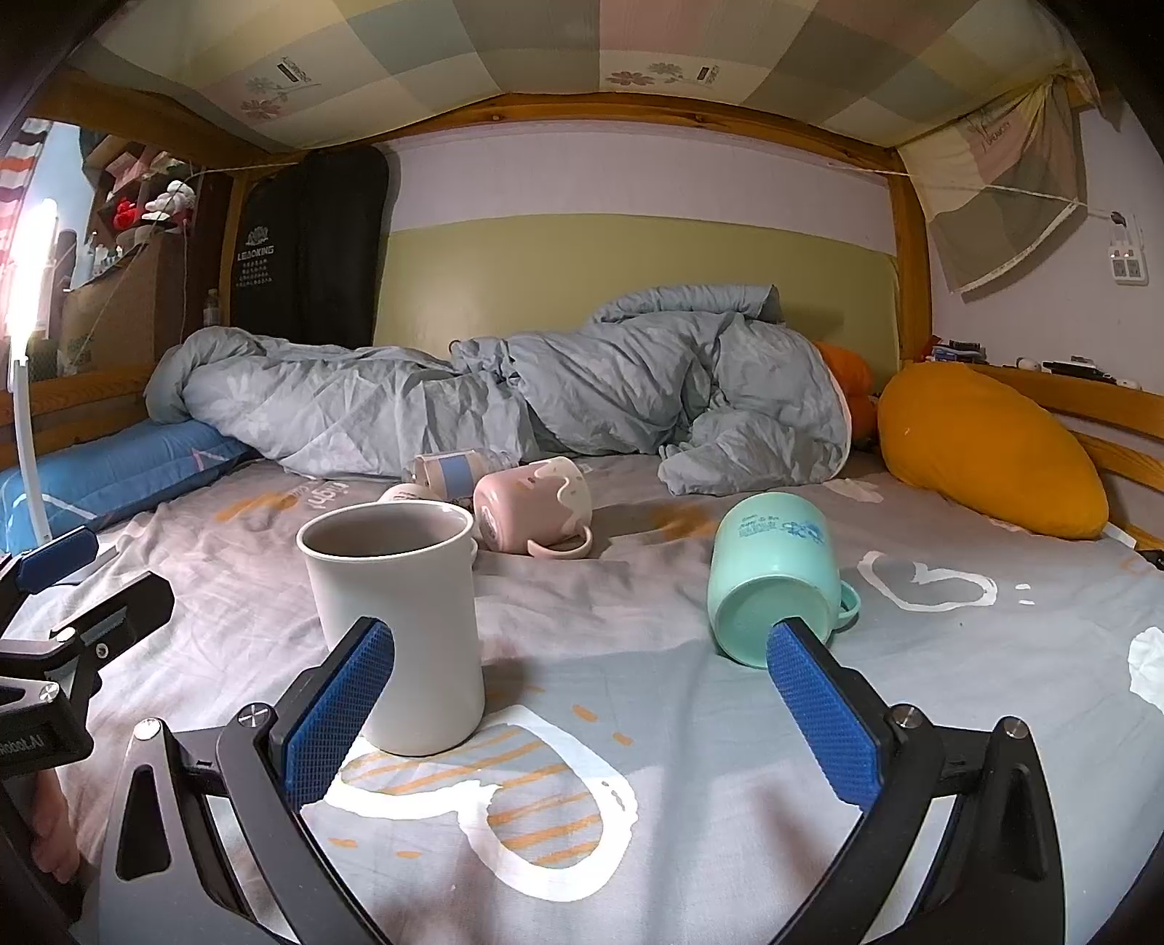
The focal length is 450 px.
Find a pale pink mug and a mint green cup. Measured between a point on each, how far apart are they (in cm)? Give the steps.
Pale pink mug: pixel (535, 507), depth ≈ 39.5 cm
Mint green cup: pixel (773, 565), depth ≈ 22.3 cm
Offset across the image ≈ 14.6 cm
Depth offset = 39.5 − 22.3 = 17.2 cm
Distance = √(offset across the image² + depth offset²) = √(14.6² + 17.2²) = 22.6 cm
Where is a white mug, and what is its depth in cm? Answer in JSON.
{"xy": [393, 563], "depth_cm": 15.8}
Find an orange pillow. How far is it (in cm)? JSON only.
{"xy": [959, 435], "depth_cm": 50.3}
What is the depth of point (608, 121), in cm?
85.1
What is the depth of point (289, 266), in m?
0.894
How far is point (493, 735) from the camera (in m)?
0.192
